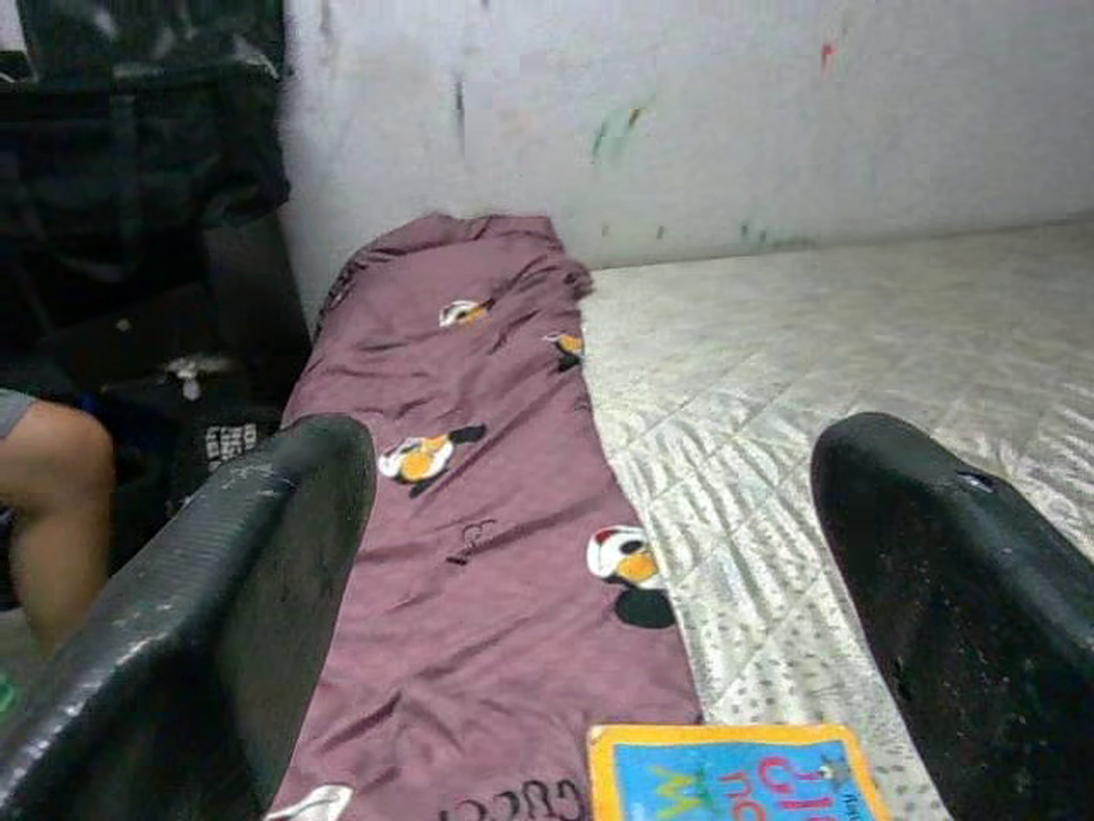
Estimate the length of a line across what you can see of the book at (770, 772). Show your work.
Actual span ≈ 17.7 cm
Edge pixels: (590, 772), (870, 772)
Span in the image = 870 − 590 = 280 px
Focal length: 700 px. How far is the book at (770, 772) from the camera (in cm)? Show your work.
Depth = focal length × actual span / span in the image = 700 × 17.7 / 280 = 44.2 cm
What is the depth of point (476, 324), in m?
1.11
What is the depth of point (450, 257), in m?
1.27
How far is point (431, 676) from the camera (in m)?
0.52
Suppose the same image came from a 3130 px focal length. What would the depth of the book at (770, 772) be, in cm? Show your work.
Depth = focal length × actual span / span in the image = 3130 × 17.7 / 280 = 197.9 cm
